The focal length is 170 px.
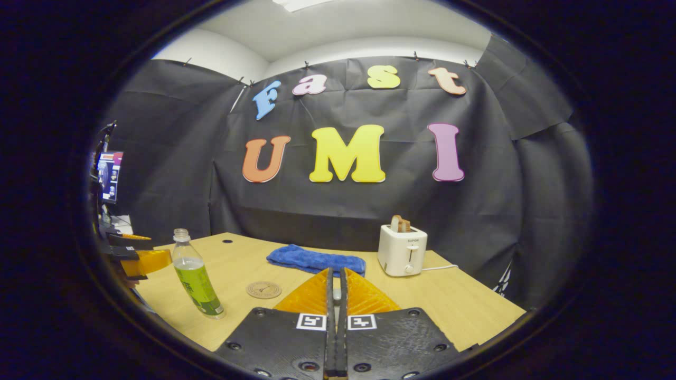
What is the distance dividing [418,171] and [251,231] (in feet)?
3.091

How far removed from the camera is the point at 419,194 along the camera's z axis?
67.5cm

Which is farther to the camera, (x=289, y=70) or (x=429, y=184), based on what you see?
(x=289, y=70)

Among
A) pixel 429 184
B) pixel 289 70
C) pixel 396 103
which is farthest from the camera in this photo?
pixel 289 70

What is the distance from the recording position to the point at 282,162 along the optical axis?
0.863 m

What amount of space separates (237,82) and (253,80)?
0.190 m

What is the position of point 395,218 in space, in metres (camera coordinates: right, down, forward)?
(0.212, 0.103, 0.611)

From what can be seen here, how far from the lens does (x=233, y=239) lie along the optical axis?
2.460 feet

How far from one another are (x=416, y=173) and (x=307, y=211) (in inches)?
21.16

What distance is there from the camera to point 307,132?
867 mm

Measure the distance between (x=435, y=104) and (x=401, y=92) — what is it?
211 millimetres

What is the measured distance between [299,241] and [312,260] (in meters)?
0.271

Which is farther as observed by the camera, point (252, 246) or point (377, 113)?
point (377, 113)

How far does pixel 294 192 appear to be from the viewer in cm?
81.4

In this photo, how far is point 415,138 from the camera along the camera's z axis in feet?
2.288

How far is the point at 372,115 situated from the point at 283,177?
599mm

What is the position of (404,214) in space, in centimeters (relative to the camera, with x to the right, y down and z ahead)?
(28.0, 9.8, 69.3)

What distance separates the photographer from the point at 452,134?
614 mm

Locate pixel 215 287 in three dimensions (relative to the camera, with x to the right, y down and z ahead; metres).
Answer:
(-0.350, 0.298, 0.306)

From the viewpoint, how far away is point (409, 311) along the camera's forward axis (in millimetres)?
63

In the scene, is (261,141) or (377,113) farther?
(261,141)

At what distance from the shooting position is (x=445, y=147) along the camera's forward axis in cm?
62.6

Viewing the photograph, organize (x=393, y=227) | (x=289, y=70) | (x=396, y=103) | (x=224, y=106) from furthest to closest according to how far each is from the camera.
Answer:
(x=289, y=70), (x=224, y=106), (x=396, y=103), (x=393, y=227)
